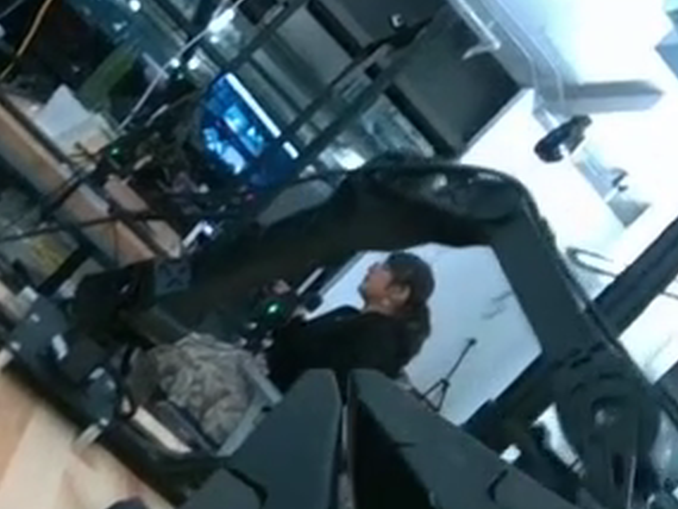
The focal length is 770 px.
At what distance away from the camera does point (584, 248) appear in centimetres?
392.5

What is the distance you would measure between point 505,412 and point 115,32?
345.4 cm

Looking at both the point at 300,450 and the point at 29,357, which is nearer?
the point at 300,450

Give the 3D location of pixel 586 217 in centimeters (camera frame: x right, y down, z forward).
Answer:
(122.0, -18.0, 394.3)

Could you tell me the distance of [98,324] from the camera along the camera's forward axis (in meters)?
0.705

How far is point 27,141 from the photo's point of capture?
173.4 cm

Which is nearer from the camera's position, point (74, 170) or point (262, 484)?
point (262, 484)

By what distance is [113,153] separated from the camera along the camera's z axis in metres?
1.978

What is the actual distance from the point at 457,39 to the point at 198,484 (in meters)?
3.653

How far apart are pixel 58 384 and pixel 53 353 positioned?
0.120ft

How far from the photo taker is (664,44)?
2688 millimetres

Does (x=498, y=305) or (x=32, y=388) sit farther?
(x=498, y=305)

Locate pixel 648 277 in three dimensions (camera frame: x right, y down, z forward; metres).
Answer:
(0.296, 0.022, 0.766)

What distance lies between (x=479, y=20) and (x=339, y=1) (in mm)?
713

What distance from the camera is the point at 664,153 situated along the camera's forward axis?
11.641 feet

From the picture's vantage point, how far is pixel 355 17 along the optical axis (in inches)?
156.71

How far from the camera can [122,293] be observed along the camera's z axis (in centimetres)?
71.2

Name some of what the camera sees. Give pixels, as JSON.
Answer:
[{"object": "person", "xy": [391, 305]}]
